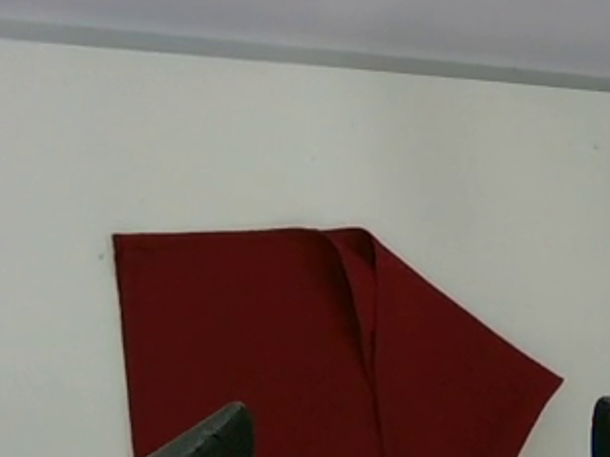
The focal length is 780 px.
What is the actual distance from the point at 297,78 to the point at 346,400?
315 mm

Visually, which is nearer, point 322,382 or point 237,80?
point 322,382

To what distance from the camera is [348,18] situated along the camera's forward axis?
2.435 ft

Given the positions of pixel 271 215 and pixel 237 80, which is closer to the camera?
pixel 271 215

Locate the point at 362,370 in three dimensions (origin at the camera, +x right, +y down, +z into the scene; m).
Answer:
(0.045, 0.110, 0.601)

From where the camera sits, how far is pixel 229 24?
732mm

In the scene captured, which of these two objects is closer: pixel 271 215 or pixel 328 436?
pixel 328 436

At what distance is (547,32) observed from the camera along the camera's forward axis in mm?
788

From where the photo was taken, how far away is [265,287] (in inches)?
24.52

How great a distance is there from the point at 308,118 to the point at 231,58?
0.090 m

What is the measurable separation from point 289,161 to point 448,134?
165mm

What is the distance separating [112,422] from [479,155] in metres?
0.414

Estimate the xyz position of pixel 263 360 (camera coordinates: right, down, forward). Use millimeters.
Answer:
(-30, 99, 590)

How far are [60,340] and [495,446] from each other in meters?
0.331

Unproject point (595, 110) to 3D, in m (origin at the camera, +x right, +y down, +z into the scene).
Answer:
(0.313, -0.129, 0.821)

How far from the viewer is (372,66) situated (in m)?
0.777

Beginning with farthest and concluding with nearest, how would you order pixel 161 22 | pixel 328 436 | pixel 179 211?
pixel 161 22, pixel 179 211, pixel 328 436

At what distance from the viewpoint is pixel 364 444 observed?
22.45 inches

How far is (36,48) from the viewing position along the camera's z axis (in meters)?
0.702

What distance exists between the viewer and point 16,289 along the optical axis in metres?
0.585

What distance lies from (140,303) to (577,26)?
1.680 feet

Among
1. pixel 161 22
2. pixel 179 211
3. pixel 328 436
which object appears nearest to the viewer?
pixel 328 436

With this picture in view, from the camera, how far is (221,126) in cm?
69.9
